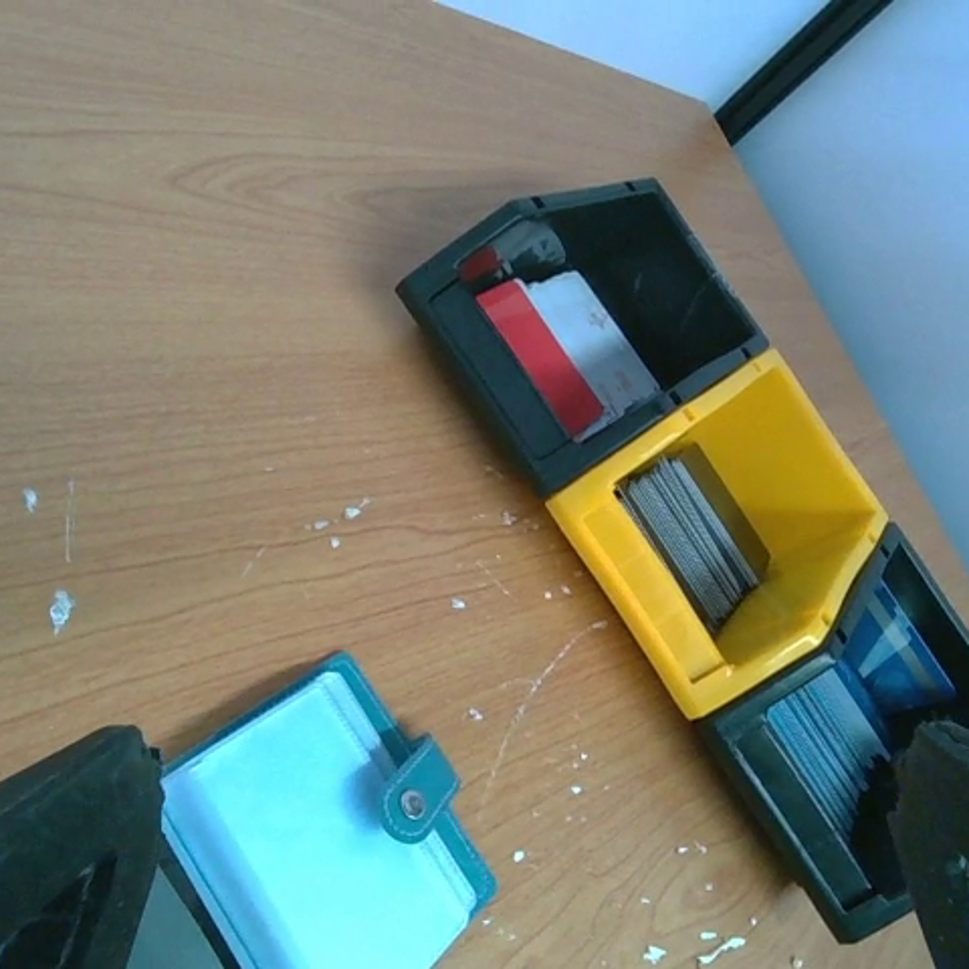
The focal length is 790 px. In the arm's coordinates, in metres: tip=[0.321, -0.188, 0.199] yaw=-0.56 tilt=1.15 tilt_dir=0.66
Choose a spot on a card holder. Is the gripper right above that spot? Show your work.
Card holder: pixel (324, 852)
Spot straight below the gripper: (122, 912)
Offset right in the image: about 0.053 m
Offset up in the image: about 0.019 m
Image right, in the arm's axes = (cos(yaw), sin(yaw)) = (cos(-0.56), sin(-0.56)) = (0.847, -0.531)
Image up, in the arm's axes = (-sin(yaw), cos(yaw)) = (0.531, 0.847)
Move = offset right * image right + offset up * image up = 0.053 * (0.847, -0.531) + 0.019 * (0.531, 0.847) = (0.055, -0.012) m
Target = tip + move = (0.321, -0.188) + (0.055, -0.012) = (0.376, -0.200) m
Distance to move = sqrt(0.055^2 + (-0.012)^2) = 0.056 m
Lined up (within 0.02 m)? 0.056 >= 0.02, so no
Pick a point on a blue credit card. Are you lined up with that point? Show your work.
Blue credit card: pixel (889, 655)
Spot straight below the gripper: (122, 912)
Offset right in the image: about 0.372 m
Offset up in the image: about 0.153 m
Image right, in the arm's axes = (cos(yaw), sin(yaw)) = (cos(-0.56), sin(-0.56)) = (0.847, -0.531)
Image up, in the arm's axes = (-sin(yaw), cos(yaw)) = (0.531, 0.847)
Move = offset right * image right + offset up * image up = 0.372 * (0.847, -0.531) + 0.153 * (0.531, 0.847) = (0.396, -0.068) m
Target = tip + move = (0.321, -0.188) + (0.396, -0.068) = (0.717, -0.256) m
Distance to move = sqrt(0.396^2 + (-0.068)^2) = 0.402 m
Lined up (within 0.02 m)? 0.402 >= 0.02, so no
